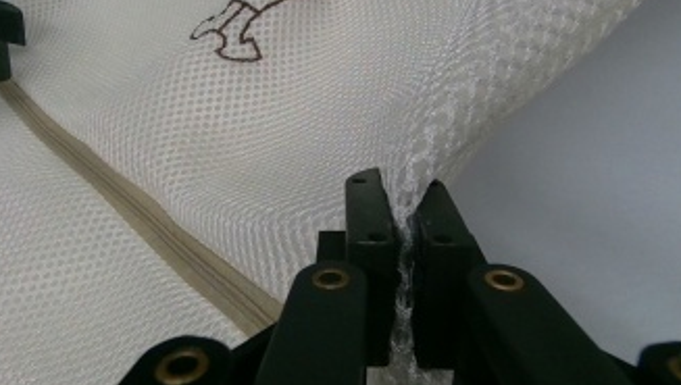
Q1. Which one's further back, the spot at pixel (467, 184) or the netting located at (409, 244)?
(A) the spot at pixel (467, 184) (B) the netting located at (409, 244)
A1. A

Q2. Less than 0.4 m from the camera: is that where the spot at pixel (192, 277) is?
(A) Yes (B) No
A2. A

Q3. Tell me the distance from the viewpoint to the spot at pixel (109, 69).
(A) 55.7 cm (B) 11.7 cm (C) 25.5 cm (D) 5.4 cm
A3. C

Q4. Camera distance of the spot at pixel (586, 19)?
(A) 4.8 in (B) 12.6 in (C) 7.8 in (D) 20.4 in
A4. A

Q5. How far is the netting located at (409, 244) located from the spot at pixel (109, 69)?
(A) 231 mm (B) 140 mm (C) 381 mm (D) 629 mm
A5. A

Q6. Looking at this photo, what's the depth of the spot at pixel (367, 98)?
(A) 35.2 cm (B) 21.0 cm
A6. B

